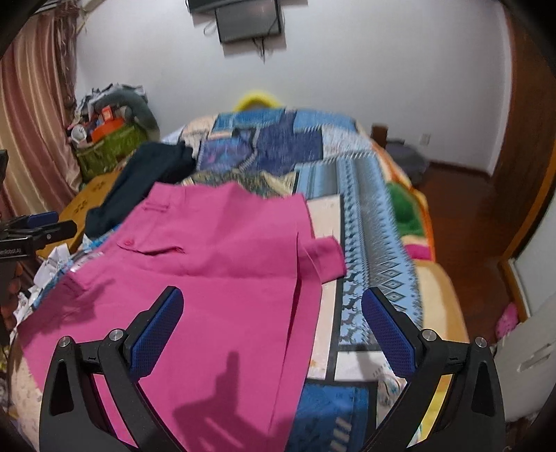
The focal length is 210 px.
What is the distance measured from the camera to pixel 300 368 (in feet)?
0.48

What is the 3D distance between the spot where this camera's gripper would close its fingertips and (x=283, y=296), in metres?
0.07

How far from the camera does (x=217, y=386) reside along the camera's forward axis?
129 millimetres

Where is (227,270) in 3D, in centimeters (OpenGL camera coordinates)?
(-4.7, -4.3, -22.4)

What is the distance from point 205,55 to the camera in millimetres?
1060

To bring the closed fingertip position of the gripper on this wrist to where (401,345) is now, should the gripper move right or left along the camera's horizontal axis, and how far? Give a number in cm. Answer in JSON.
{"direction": "right", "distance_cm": 5.1}

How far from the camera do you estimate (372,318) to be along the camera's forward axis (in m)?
0.10

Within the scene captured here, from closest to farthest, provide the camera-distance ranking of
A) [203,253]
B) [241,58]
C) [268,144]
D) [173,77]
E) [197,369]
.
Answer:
[197,369] → [203,253] → [268,144] → [241,58] → [173,77]

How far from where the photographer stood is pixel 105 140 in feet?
3.67

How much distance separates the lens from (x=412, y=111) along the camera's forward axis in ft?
3.67

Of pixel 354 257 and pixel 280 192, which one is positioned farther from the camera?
pixel 280 192

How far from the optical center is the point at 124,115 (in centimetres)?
120.6

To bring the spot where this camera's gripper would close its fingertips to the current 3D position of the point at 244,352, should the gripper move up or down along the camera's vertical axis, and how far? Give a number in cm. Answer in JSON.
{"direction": "down", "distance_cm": 6.4}

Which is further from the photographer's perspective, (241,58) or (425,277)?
(241,58)

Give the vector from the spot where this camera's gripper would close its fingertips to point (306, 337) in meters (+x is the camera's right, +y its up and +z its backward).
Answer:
(0.030, -0.056, -0.040)

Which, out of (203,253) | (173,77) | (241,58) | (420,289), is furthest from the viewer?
(173,77)

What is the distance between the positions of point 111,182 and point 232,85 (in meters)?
1.04

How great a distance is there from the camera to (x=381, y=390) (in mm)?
117

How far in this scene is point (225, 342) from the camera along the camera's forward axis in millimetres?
163

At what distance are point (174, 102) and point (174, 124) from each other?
197mm

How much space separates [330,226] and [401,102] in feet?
4.72

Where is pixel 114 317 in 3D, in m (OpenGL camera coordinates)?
(-0.157, -0.087, -0.161)

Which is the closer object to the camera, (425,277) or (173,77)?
(425,277)

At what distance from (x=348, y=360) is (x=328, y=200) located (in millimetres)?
272

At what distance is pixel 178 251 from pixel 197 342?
136 mm

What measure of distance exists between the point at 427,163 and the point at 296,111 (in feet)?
3.32

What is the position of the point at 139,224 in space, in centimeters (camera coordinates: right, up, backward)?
(-22.6, 1.1, -31.9)
